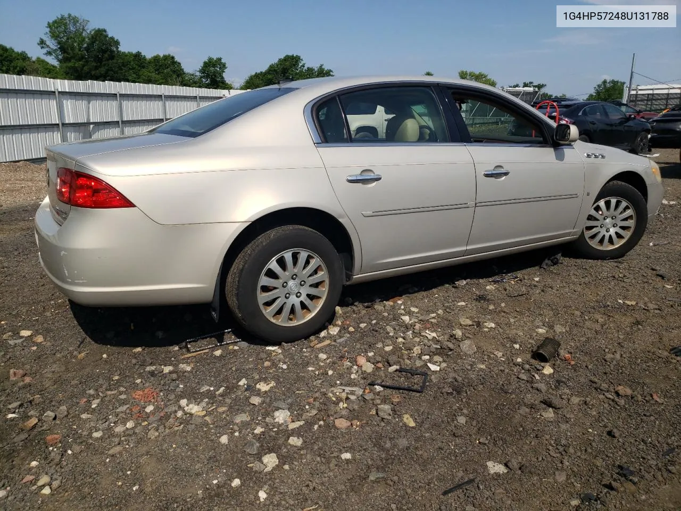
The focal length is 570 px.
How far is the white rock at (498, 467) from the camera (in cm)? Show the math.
Opposite edges: (487, 467), (507, 468)
Actual size ≈ 8.9 cm
Apparent size = √((507 - 487)² + (468 - 467)²) = 20 px
Distance = focal length · actual size / apparent size = 570 · 8.9 / 20 = 253.7 cm
